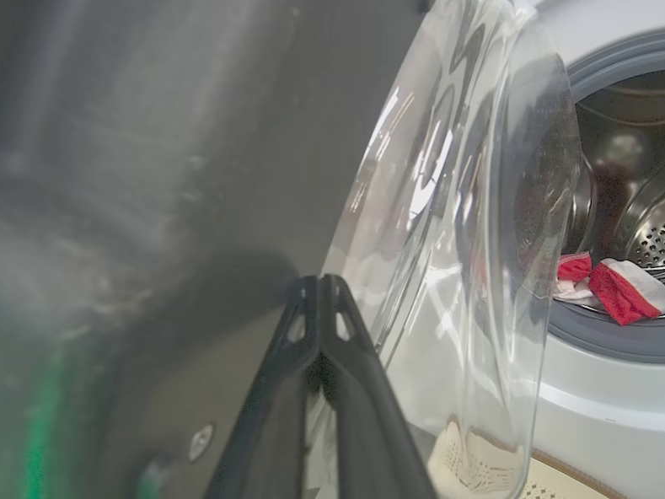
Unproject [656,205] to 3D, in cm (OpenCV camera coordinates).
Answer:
(54.6, -7.4, 68.9)

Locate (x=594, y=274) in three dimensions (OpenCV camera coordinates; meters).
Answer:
(0.337, 0.033, 0.529)

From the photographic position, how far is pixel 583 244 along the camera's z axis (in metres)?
0.77

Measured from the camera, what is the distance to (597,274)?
1.729ft

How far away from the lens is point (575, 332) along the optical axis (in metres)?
0.49

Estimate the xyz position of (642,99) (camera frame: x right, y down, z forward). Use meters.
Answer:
(0.492, -0.237, 0.645)

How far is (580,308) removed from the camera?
528 mm

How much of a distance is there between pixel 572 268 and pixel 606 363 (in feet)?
0.40

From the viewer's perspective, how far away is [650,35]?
0.36 m

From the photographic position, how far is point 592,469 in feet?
1.72

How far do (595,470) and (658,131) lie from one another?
1.727 ft

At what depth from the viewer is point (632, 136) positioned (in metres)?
0.68

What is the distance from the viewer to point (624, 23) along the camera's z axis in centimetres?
36.2

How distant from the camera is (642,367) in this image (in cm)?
46.6
